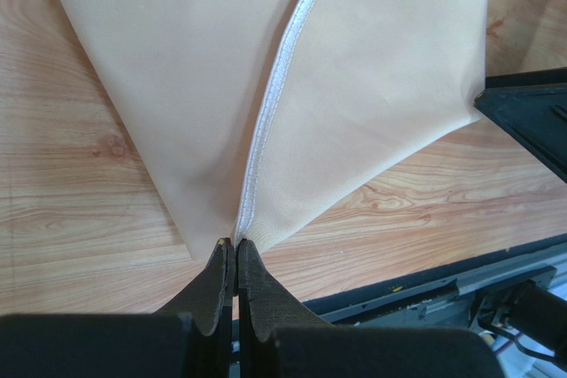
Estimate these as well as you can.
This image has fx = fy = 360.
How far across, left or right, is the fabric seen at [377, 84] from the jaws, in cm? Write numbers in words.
Right by eight centimetres.
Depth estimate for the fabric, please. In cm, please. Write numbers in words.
Twenty centimetres.
